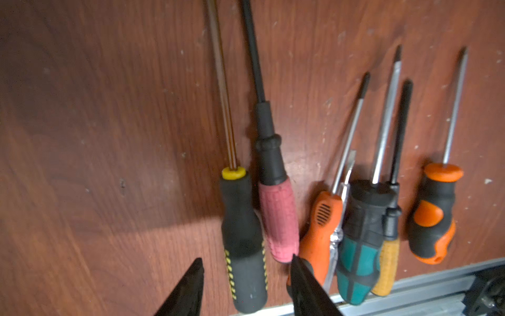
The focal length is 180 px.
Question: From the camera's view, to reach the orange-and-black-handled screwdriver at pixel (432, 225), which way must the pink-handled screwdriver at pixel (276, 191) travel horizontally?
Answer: right

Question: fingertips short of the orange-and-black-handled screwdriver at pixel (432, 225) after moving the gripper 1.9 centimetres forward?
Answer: yes

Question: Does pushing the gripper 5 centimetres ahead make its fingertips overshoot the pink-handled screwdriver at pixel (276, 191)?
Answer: yes

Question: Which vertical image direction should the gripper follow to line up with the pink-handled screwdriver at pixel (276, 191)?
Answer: up

